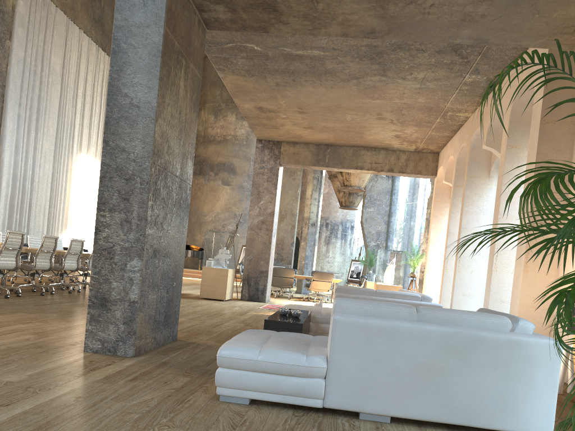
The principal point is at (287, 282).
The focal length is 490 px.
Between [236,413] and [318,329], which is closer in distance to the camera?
[236,413]

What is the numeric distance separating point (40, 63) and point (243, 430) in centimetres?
1712

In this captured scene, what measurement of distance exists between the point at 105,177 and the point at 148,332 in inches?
54.3

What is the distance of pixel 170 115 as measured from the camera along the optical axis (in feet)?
14.4

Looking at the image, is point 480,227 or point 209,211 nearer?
point 480,227

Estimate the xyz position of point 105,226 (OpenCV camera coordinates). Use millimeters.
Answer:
(-1525, -467, 4129)

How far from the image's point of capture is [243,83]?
8200mm

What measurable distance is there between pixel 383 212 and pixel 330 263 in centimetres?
746

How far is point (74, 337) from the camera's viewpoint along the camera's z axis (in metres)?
4.76

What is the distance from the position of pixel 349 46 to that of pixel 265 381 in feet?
16.9

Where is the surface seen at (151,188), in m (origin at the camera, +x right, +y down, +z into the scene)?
(-1.14, -0.79, 4.13)

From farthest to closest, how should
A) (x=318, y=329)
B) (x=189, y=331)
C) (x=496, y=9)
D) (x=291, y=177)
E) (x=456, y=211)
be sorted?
(x=291, y=177) > (x=456, y=211) > (x=318, y=329) > (x=189, y=331) > (x=496, y=9)

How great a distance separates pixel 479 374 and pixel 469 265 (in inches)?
237

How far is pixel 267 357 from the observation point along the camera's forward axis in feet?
9.93

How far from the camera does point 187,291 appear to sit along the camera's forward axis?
13016mm

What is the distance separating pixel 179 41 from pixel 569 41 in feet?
11.9

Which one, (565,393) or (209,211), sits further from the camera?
(209,211)

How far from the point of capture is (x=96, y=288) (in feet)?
13.6

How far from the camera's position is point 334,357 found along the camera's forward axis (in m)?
3.01

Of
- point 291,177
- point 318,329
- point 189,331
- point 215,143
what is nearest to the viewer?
point 189,331

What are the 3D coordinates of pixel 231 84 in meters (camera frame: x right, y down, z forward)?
(-0.95, -3.32, 8.29)

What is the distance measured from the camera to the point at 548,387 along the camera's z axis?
2.88 m

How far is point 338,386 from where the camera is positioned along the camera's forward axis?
3.01m
